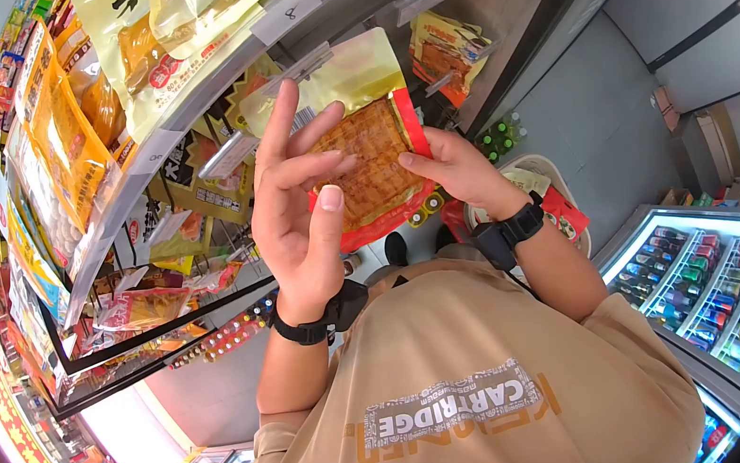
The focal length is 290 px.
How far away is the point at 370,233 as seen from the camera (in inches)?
15.94

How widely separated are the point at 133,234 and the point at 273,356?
0.308 meters

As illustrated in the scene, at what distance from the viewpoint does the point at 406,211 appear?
0.404m

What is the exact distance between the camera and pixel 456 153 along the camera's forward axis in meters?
0.329

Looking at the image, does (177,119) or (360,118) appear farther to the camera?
(360,118)

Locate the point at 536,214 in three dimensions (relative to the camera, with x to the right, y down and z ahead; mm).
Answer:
(209, -16, 320)

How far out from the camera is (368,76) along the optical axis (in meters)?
0.282

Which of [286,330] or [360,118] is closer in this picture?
[286,330]

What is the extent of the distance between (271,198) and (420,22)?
0.554 metres

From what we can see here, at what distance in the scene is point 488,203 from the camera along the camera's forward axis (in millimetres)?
334

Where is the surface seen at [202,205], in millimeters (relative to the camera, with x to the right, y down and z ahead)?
(-281, -38, 429)

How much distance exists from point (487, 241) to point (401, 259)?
1.090 meters

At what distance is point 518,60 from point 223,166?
570 mm

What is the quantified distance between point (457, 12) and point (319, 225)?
63.2 cm

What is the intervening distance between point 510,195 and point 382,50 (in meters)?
0.226

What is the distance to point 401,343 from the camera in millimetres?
301

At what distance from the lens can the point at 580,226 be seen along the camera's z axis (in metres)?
0.677

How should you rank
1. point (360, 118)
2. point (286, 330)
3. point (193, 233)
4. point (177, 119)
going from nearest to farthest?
point (177, 119) → point (286, 330) → point (360, 118) → point (193, 233)

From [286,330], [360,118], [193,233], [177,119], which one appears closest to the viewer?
[177,119]

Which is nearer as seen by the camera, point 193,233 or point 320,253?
point 320,253

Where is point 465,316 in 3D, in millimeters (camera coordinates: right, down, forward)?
(104, 94, 296)

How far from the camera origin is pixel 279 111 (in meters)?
0.186

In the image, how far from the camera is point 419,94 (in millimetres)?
1068
